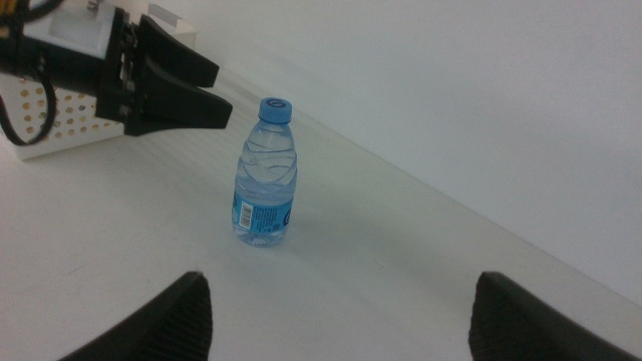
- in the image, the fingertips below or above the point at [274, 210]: below
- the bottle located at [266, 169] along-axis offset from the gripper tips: 31.9 centimetres
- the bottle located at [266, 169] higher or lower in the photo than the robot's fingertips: higher
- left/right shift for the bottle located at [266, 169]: 6.0 centimetres to the left
